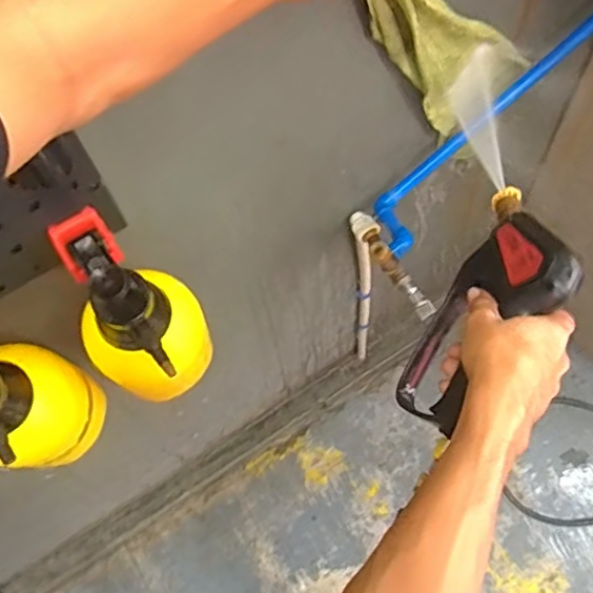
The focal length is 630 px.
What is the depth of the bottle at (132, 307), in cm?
67.3
